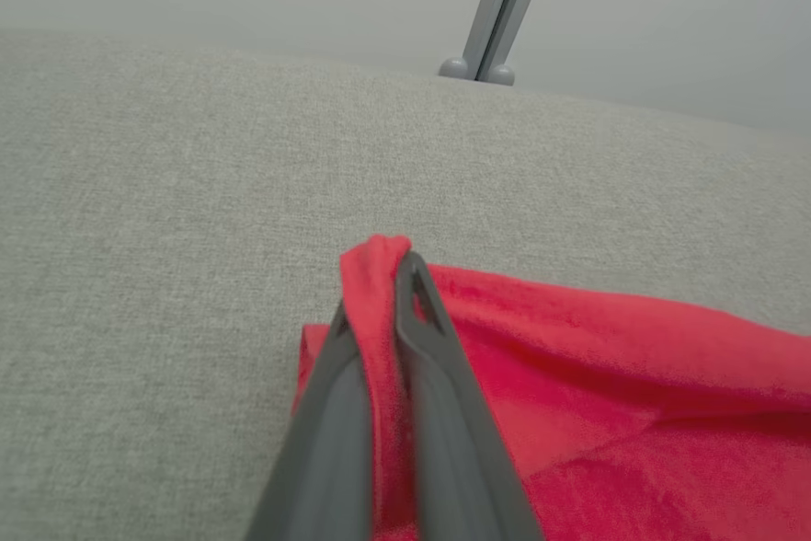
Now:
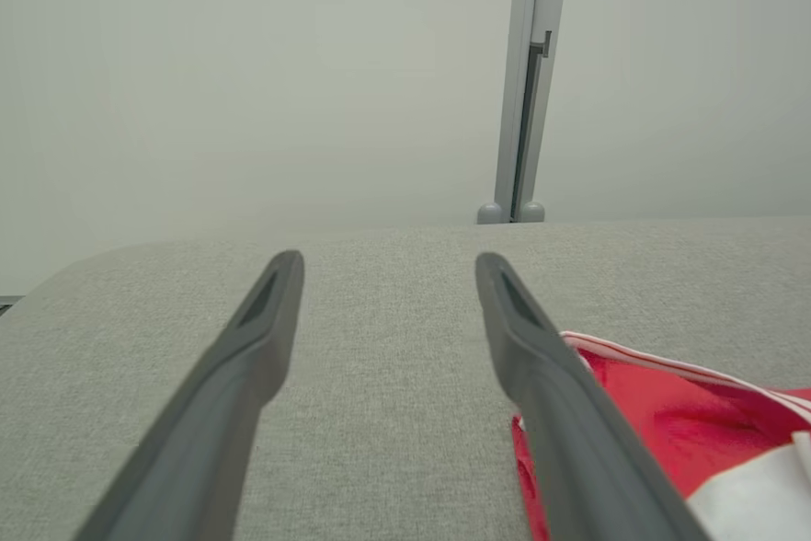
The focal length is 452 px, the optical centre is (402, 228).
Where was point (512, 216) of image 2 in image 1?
[478, 76]
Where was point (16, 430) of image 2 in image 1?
out of view
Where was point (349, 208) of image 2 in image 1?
[285, 32]
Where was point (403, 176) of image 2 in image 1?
[359, 1]
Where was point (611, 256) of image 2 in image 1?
[623, 146]
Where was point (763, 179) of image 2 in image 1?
[738, 89]
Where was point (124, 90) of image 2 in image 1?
out of view
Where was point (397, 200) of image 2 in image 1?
[347, 32]
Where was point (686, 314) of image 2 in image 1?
[710, 232]
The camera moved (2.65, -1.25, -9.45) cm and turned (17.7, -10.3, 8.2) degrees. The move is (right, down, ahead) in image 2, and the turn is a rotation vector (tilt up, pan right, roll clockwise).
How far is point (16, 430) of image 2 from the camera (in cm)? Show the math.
In image 1: out of view, so can't triangulate
Depth by eye ≈ 25.0 cm
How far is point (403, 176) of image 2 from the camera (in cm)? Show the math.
In image 1: (359, 1)
Lens distortion: small
Without the rotation = (359, 1) rotated by (-17.7, 10.3, -8.2) degrees = (422, 159)
Parallax in x = 422 − 403 = 19 px
Pixels from centre = 422 − 402 = 20 px
Depth = (focal length × move right − pixels from centre × move ahead) ÷ parallax = (452 × 2.65 − 20 × (-9.45)) ÷ 19 = (1197.8 − (-189)) ÷ 19 = 1386.8 ÷ 19 = 73.0 cm
